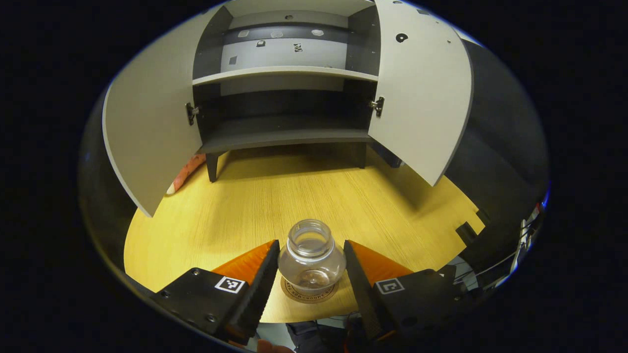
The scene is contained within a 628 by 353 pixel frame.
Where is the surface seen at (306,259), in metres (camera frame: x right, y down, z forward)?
(-0.005, 0.065, 0.095)

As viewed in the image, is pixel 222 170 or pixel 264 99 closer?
pixel 222 170

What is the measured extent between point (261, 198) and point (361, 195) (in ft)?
0.755

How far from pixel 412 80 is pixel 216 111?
21.96 inches

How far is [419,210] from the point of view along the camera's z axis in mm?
317

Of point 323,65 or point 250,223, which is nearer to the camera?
point 250,223

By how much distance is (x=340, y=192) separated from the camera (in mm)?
365

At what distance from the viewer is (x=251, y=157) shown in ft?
1.555

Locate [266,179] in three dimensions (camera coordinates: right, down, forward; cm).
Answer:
(-12.0, 0.8, 39.2)

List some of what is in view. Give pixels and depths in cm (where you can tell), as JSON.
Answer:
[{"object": "brown printed coaster", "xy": [307, 293]}, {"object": "cabinet", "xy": [286, 72]}, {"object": "clear glass bottle", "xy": [312, 257]}, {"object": "table", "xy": [273, 200], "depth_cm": 33.4}]

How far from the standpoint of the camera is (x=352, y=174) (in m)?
0.428

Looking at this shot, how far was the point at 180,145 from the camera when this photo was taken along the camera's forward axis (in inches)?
8.38

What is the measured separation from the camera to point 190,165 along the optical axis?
0.375m

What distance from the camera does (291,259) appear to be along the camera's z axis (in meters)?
0.101

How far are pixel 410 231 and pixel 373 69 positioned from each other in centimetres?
48.1

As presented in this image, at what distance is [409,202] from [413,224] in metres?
0.076

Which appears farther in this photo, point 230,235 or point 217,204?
point 217,204

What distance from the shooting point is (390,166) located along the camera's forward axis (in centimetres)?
46.9
